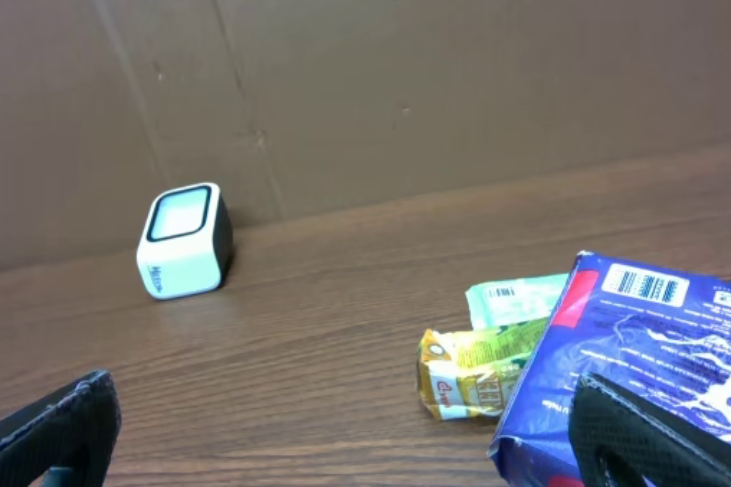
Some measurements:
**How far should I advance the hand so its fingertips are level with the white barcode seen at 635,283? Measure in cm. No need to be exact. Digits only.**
12

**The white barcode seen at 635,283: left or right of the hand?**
right

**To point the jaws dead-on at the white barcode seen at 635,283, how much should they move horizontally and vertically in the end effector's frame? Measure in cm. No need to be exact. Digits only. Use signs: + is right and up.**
[14, -5]

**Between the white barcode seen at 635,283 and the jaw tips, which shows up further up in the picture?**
the white barcode seen at 635,283

